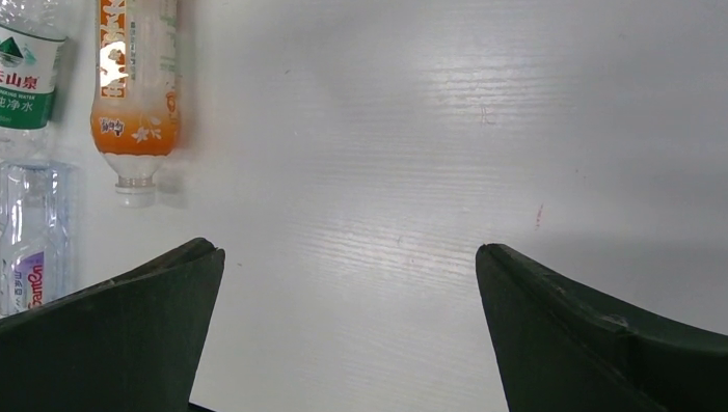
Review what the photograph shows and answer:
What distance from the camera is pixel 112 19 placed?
318 mm

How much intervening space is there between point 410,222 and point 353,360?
0.393 feet

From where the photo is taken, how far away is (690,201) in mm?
251

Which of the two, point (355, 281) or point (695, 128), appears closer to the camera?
point (695, 128)

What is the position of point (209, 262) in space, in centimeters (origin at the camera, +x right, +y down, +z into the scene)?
(-4.7, 1.7, 13.5)

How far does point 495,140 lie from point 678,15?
0.12 meters

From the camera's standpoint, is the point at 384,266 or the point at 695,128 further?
the point at 384,266

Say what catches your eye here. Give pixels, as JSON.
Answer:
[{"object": "clear water bottle", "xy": [9, 61]}]

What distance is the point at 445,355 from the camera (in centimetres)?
32.0

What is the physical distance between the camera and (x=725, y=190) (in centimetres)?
24.4

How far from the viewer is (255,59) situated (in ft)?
1.13

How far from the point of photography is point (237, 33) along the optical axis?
349 mm

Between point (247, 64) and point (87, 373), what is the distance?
31.2 centimetres

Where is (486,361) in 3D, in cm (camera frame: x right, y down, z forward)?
(8.3, 10.6, 30.9)

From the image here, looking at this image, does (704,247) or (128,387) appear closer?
(128,387)

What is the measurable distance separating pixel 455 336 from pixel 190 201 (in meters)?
0.25

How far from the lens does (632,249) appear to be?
26.5 cm

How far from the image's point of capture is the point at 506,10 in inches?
10.71
